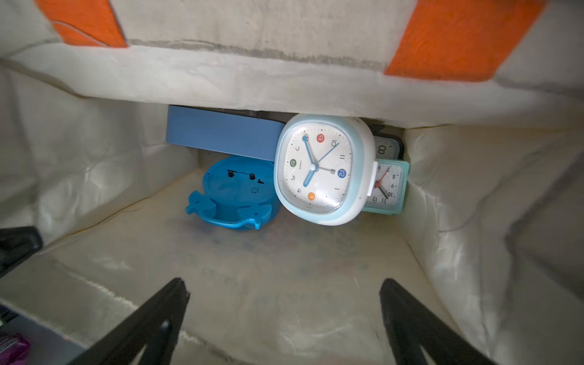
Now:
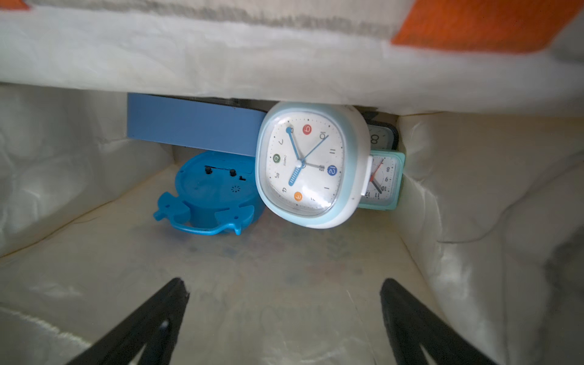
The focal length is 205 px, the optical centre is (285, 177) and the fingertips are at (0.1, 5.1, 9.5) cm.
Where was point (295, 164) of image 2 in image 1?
[309, 167]
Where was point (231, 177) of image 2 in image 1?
[250, 180]
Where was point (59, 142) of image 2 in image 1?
[118, 144]
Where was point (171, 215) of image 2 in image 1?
[200, 209]
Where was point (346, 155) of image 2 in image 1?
[354, 160]
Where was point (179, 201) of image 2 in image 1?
[206, 198]
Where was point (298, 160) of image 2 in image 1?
[312, 164]
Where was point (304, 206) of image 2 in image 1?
[316, 205]
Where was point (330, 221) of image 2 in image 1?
[339, 218]
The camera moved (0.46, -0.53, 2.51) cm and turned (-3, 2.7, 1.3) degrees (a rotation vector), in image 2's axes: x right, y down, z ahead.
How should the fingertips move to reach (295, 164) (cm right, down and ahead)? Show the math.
Same point in image 1: (309, 167)
Lens distortion: small
With the camera's turn undone = (309, 167) rotated by (3, -2.7, -1.3) degrees = (299, 156)
Parallax in y = 156 - 164 = -8 px, too small to triangulate
Depth by eye ~ 17.3 cm
Right of the camera = (x - centre x) * depth / focal length = (295 - 285) * 17.3 / 205 = 0.8 cm
Down from the camera = (y - centre y) * depth / focal length = (164 - 177) * 17.3 / 205 = -1.1 cm
From the fingertips = (right, down, depth) - fingertips = (0.8, -1.1, 17.3) - (0.1, 5.1, 9.5) = (0.7, -6.2, 7.8) cm
Is that point where the fingertips would close? no
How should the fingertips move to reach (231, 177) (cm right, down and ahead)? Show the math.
Same point in image 1: (250, 180)
Lens distortion: small
With the camera's turn undone = (250, 180) rotated by (3, -2.7, -1.3) degrees = (240, 170)
Parallax in x = 240 - 231 = 9 px, too small to triangulate
Depth by eye ~ 24.0 cm
Right of the camera = (x - centre x) * depth / focal length = (231 - 285) * 24.0 / 205 = -6.3 cm
Down from the camera = (y - centre y) * depth / focal length = (177 - 177) * 24.0 / 205 = 0.0 cm
From the fingertips = (right, down, depth) - fingertips = (-6.3, 0.0, 24.0) - (0.1, 5.1, 9.5) = (-6.4, -5.1, 14.5) cm
Is that point where the fingertips would close? no
